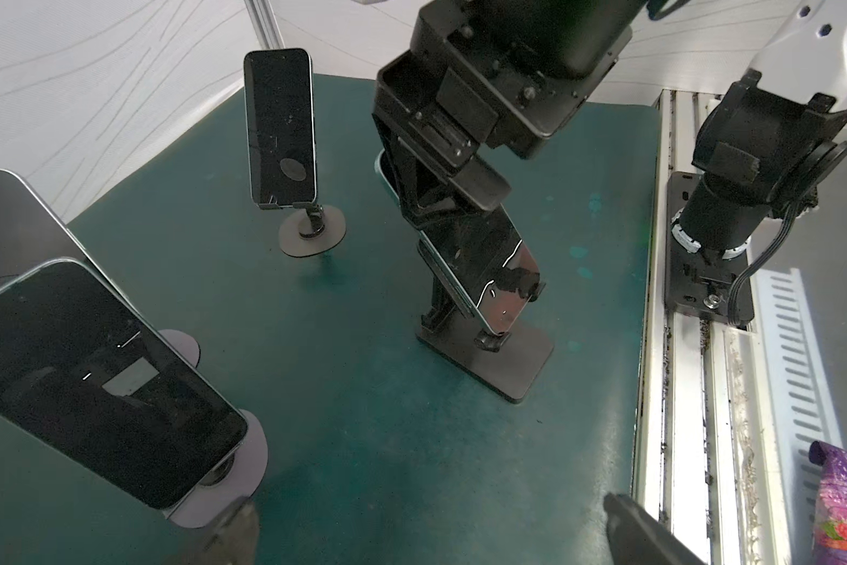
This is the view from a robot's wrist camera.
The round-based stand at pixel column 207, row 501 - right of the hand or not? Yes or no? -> no
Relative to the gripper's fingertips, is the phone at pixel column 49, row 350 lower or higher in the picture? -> higher
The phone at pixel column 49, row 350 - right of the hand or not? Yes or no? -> no
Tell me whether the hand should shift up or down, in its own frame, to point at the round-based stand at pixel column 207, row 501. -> down
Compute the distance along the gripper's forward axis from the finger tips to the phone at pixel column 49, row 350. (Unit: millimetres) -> about 92 millimetres
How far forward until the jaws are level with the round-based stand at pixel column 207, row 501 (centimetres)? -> about 12.4 centimetres
